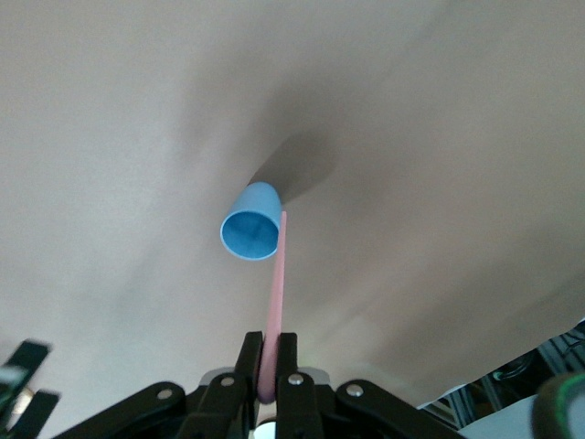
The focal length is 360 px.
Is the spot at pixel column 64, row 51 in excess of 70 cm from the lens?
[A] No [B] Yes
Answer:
[A] No
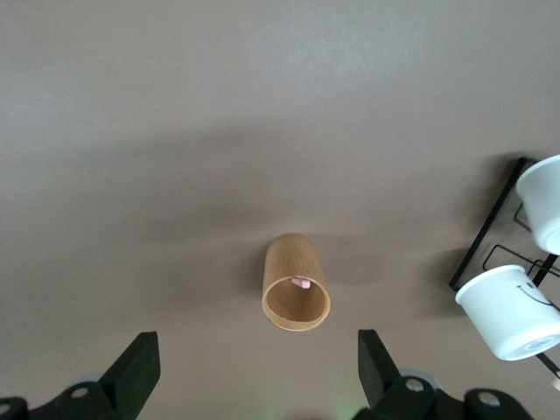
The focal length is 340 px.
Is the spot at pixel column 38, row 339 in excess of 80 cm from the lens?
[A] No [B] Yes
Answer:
[A] No
